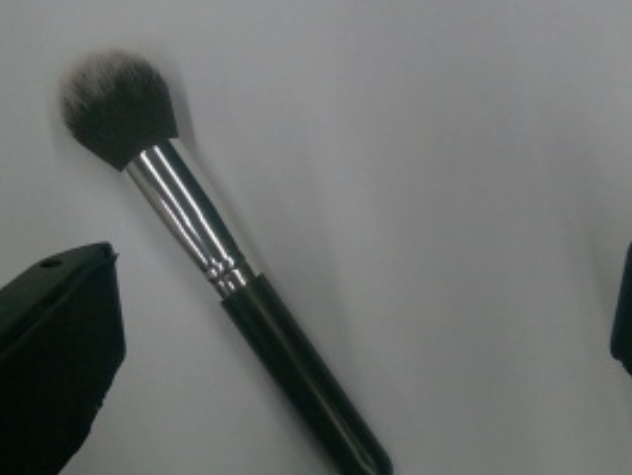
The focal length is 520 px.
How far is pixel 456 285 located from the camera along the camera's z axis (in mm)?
181

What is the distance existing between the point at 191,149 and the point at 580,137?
13.9cm

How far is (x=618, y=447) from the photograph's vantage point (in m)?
0.184

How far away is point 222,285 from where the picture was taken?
0.164 meters

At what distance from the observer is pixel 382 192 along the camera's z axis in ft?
0.590

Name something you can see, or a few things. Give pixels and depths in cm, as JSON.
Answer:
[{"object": "makeup brush", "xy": [211, 239], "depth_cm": 16.4}]

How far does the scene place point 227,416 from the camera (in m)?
0.172

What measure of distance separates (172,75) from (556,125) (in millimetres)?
137

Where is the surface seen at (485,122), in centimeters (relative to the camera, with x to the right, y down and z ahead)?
(6.1, -4.1, 18.4)

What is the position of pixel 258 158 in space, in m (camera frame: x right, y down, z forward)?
(-0.019, -0.027, 0.177)

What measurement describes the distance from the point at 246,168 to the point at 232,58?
0.126 ft

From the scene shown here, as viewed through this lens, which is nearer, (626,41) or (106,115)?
(106,115)

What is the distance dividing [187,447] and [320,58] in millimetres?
139

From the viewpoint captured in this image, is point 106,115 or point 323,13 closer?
point 106,115

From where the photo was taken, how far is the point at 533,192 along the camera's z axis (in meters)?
0.184

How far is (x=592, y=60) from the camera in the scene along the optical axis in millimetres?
188

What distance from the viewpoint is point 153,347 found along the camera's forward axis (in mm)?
171
